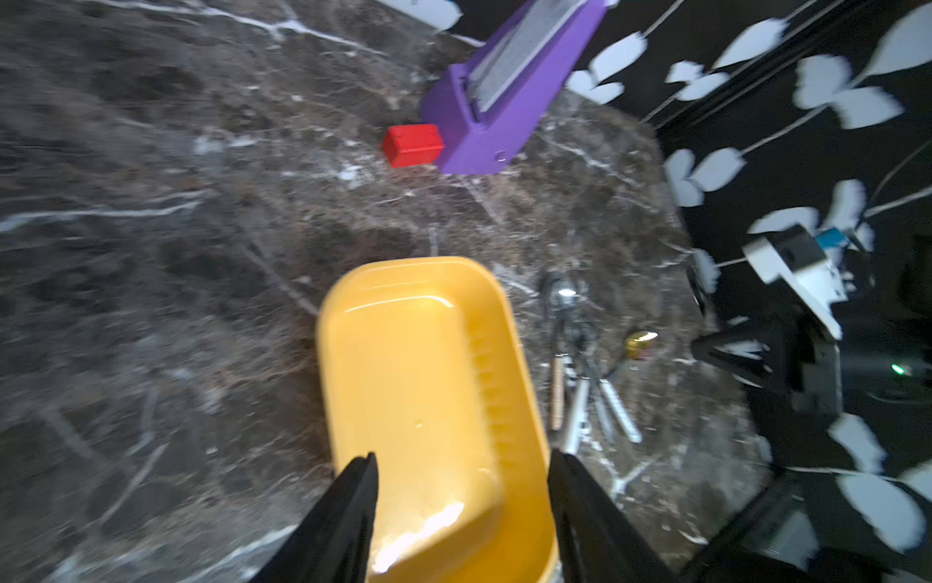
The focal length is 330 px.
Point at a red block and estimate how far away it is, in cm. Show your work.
Location: (412, 144)
Opposite edges: (383, 148), (442, 140)
Size in the image = √((442 − 383)² + (148 − 140)²) = 60 px
Real size ≈ 6.4 cm
Depth = focal length × real size / size in the image = 330 × 6.4 / 60 = 35.2 cm
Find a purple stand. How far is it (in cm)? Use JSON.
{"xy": [483, 136], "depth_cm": 35.2}
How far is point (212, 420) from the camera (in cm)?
22.0
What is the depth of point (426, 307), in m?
0.323
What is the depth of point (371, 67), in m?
0.374
